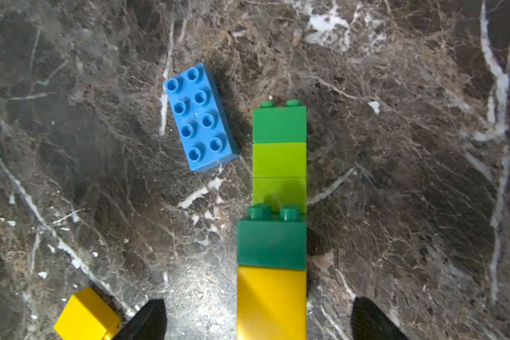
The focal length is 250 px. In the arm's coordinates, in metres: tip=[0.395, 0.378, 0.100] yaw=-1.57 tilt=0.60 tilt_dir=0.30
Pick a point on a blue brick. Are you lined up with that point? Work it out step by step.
Blue brick: pixel (195, 100)
Going straight down, the gripper lands at: (263, 293)
Offset right in the image ~ -0.053 m
Offset up in the image ~ 0.101 m
Image right, in the arm's axes = (cos(yaw), sin(yaw)) = (cos(-1.57), sin(-1.57)) = (0.001, -1.000)
Image up, in the arm's axes = (-sin(yaw), cos(yaw)) = (1.000, 0.001)
Move = offset right * image right + offset up * image up = -0.053 * (0.001, -1.000) + 0.101 * (1.000, 0.001) = (0.101, 0.053) m
Goal = tip + move = (0.395, 0.378) + (0.101, 0.053) = (0.496, 0.431) m
Distance to move = sqrt(0.101**2 + 0.053**2) = 0.114 m
Lined up (within 0.02 m)? 0.114 >= 0.02, so no
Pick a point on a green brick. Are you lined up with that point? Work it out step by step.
Green brick: pixel (270, 237)
Going straight down, the gripper lands at: (263, 293)
Offset right in the image ~ 0.004 m
Offset up in the image ~ 0.023 m
Image right, in the arm's axes = (cos(yaw), sin(yaw)) = (cos(-1.57), sin(-1.57)) = (0.001, -1.000)
Image up, in the arm's axes = (-sin(yaw), cos(yaw)) = (1.000, 0.001)
Move = offset right * image right + offset up * image up = 0.004 * (0.001, -1.000) + 0.023 * (1.000, 0.001) = (0.023, -0.004) m
Goal = tip + move = (0.395, 0.378) + (0.023, -0.004) = (0.418, 0.374) m
Distance to move = sqrt(0.023**2 + (-0.004)**2) = 0.023 m
Lined up (within 0.02 m)? 0.023 >= 0.02, so no
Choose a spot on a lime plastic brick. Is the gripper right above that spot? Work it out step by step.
Lime plastic brick: pixel (278, 158)
Going straight down, the gripper lands at: (263, 293)
Offset right in the image ~ 0.004 m
Offset up in the image ~ 0.061 m
Image right, in the arm's axes = (cos(yaw), sin(yaw)) = (cos(-1.57), sin(-1.57)) = (0.001, -1.000)
Image up, in the arm's axes = (-sin(yaw), cos(yaw)) = (1.000, 0.001)
Move = offset right * image right + offset up * image up = 0.004 * (0.001, -1.000) + 0.061 * (1.000, 0.001) = (0.061, -0.004) m
Goal = tip + move = (0.395, 0.378) + (0.061, -0.004) = (0.456, 0.374) m
Distance to move = sqrt(0.061**2 + (-0.004)**2) = 0.061 m
Lined up (within 0.02 m)? 0.061 >= 0.02, so no
